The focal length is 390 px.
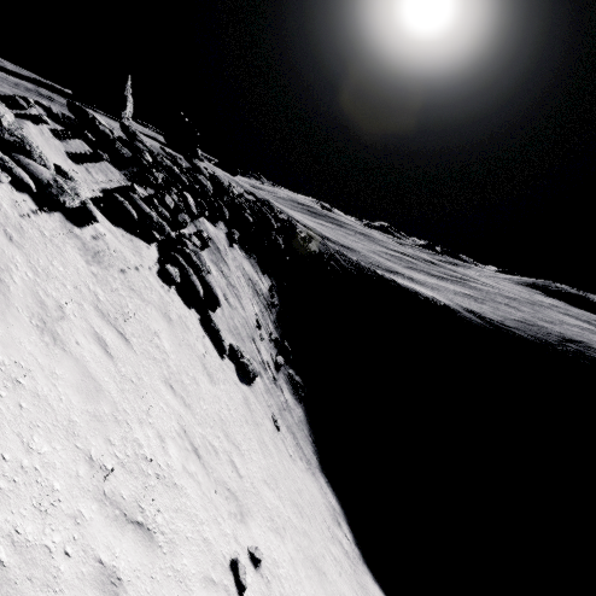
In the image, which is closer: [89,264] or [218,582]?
[218,582]

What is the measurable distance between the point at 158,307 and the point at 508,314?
7937 cm

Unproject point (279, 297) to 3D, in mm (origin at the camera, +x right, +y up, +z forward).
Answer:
(-1457, 16, 27546)

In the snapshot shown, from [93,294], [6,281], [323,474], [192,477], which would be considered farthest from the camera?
[323,474]

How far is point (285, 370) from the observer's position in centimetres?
2229

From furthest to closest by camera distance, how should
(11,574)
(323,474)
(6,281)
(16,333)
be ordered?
(323,474), (6,281), (16,333), (11,574)

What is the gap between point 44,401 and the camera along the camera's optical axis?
483cm

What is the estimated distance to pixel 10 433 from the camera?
4004 millimetres

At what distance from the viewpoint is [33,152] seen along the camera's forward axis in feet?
28.4

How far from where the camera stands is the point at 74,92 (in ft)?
171

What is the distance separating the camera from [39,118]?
1163 cm

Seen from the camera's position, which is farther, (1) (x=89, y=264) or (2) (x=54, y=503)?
(1) (x=89, y=264)

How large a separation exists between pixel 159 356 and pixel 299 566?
7341mm

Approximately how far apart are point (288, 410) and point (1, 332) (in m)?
16.1

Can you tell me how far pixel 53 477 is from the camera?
4.25 meters

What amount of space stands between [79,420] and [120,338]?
2985mm

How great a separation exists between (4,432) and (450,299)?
71.3 m

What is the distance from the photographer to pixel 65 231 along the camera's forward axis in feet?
28.6

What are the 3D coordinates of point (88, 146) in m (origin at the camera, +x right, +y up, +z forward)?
(-8.35, 5.99, 14.88)

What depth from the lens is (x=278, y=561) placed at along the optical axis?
9.62m

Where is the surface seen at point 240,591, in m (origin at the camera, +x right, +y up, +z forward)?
(-1.07, -5.36, 6.89)

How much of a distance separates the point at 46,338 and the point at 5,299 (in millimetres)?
792

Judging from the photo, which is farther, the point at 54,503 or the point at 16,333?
the point at 16,333
